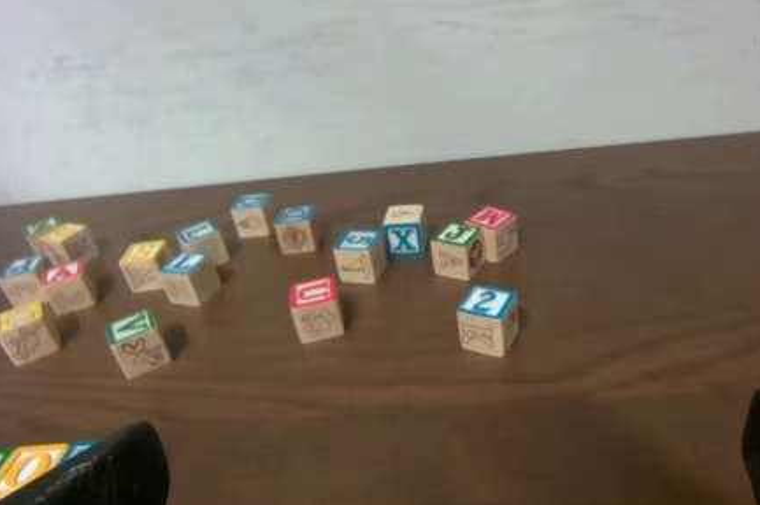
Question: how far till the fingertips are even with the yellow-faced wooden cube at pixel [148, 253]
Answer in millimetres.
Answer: 342 mm in the pointing direction.

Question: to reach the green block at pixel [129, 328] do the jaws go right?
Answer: Nope

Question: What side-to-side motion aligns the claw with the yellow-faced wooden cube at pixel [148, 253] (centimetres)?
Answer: About 23.6 cm to the left, I think.

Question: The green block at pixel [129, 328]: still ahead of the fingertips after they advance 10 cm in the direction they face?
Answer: Yep

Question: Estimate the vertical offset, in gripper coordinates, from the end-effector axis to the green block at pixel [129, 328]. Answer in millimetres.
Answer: Shift 130 mm down.

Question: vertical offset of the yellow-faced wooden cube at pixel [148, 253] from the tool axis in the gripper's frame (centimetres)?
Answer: It's 12.2 cm down in the gripper's frame.

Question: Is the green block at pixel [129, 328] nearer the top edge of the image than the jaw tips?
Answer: Yep.

